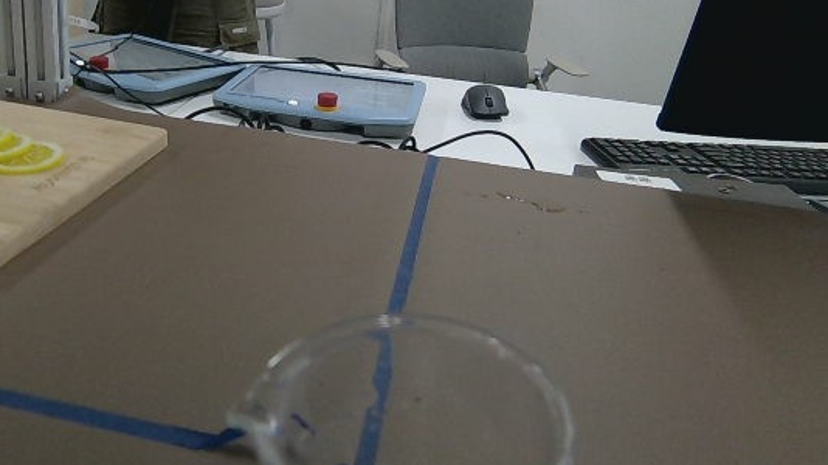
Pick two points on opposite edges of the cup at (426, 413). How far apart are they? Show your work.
Real span ≈ 16.0 cm
Edges: (230, 413), (568, 413)
Span in the image = 568 - 230 = 338 px
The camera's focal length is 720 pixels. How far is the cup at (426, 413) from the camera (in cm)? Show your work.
Depth = focal length · real span / span in the image = 720 · 16.0 / 338 = 34.1 cm
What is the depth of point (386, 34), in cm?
259.6
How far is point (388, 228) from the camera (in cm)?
52.4
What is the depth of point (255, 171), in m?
0.600
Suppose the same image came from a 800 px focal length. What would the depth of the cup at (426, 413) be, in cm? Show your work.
Depth = focal length · real span / span in the image = 800 · 16.0 / 338 = 37.9 cm
